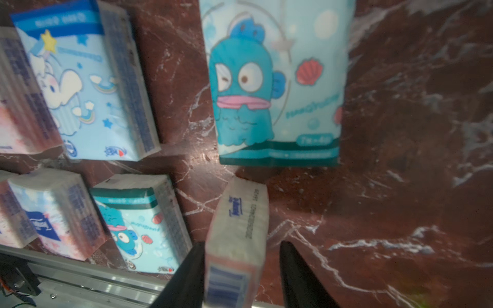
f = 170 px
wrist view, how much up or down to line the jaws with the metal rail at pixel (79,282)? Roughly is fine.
I'd say 7 inches down.
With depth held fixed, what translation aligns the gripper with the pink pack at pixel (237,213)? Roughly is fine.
I'd say 0 inches left and 1 inch up.
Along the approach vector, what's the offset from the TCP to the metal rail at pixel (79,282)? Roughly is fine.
The metal rail at pixel (79,282): 3 inches.
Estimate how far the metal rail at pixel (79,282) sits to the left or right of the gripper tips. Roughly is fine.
Estimate: 9 inches left.
